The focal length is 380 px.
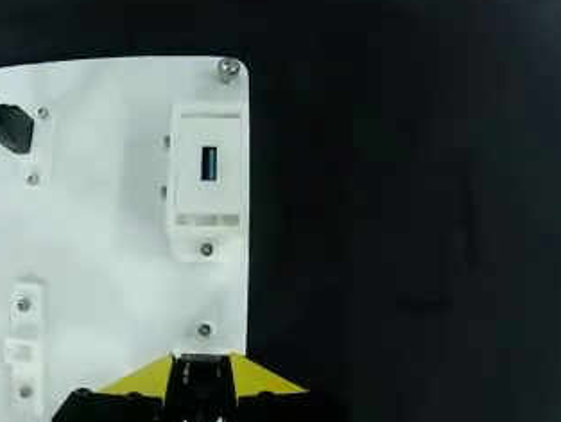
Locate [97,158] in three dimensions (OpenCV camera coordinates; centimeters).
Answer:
(-7.6, -2.3, 14.5)

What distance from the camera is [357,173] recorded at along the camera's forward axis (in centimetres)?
16.9

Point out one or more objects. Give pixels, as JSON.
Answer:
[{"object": "Ethernet cable", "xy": [198, 392]}]

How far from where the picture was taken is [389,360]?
6.20 inches

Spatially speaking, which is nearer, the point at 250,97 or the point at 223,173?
the point at 223,173

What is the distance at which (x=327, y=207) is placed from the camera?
0.537 ft

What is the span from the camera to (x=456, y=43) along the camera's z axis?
196 millimetres

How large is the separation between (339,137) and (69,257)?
0.129 metres

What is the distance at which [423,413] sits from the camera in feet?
0.514

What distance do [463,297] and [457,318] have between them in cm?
1.1

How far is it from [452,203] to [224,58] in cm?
12.8

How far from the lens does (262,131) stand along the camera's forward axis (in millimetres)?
164

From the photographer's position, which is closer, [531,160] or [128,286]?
[128,286]

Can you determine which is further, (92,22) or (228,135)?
(92,22)

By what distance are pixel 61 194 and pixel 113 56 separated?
0.236 ft

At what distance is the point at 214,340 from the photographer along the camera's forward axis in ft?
0.462

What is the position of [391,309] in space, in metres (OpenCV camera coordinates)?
(0.051, 0.043, 0.161)

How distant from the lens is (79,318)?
0.133m
